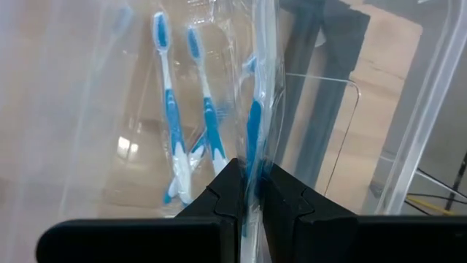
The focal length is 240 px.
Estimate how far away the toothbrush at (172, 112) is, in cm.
22.5
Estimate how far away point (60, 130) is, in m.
0.205
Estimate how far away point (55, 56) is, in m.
0.193
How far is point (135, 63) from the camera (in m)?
0.211
